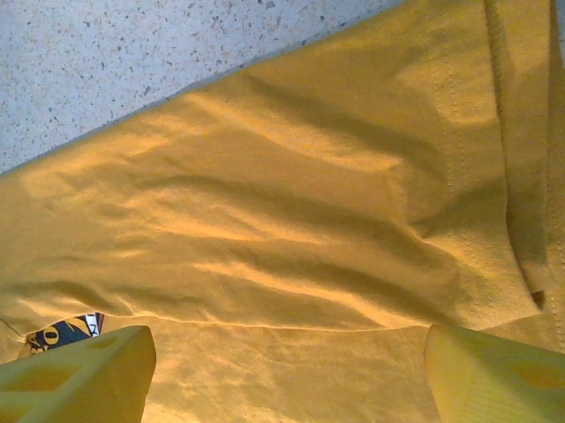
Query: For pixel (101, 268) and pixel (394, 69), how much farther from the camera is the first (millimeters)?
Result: 111
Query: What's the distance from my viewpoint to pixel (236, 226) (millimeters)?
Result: 214
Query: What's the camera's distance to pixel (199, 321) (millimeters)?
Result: 239
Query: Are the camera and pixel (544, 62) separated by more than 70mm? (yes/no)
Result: yes
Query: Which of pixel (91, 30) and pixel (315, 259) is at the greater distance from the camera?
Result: pixel (91, 30)
